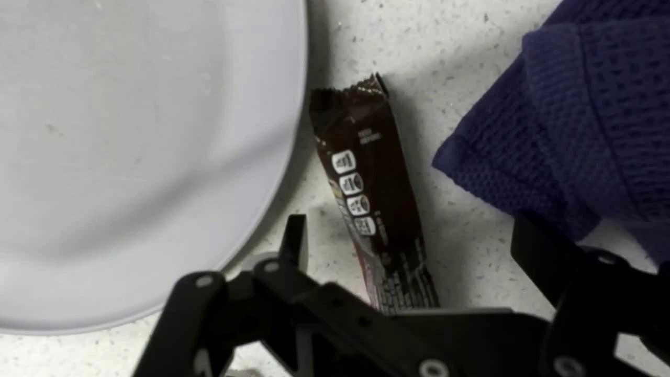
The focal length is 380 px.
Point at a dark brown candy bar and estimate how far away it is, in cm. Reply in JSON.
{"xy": [359, 150], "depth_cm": 13.6}
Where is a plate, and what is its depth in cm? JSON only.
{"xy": [152, 85], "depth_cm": 15.3}
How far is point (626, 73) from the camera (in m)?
0.109
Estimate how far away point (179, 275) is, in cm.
17.1
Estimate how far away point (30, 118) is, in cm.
15.9
